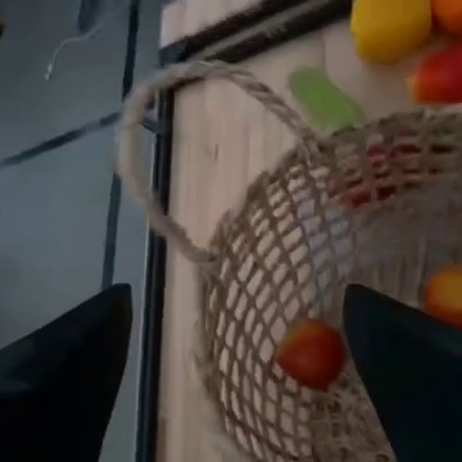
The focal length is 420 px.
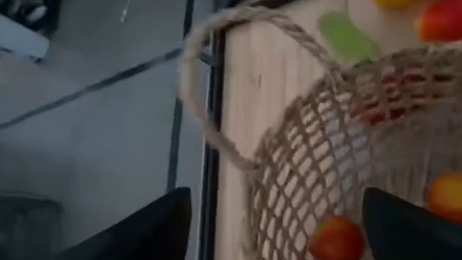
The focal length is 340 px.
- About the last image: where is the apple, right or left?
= right
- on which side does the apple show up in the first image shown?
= right
